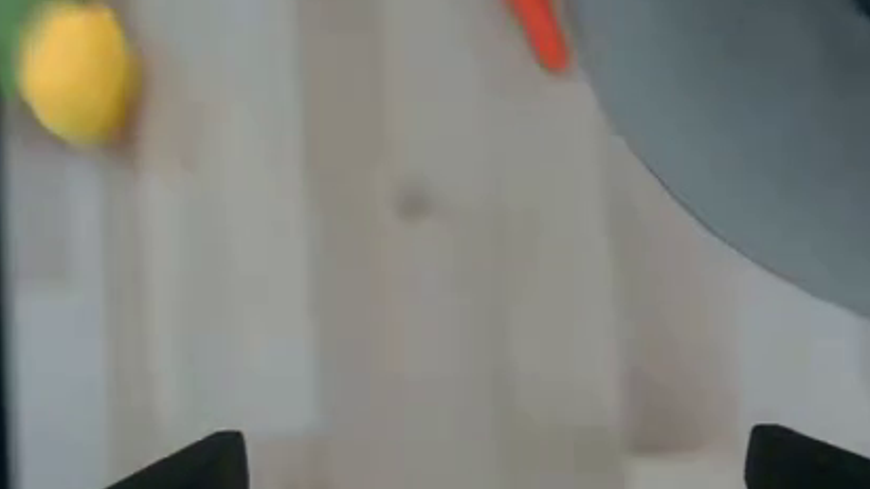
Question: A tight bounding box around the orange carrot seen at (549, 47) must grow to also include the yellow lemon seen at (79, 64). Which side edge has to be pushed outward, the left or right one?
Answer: left

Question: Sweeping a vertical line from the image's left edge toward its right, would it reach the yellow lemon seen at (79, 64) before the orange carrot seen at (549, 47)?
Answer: yes

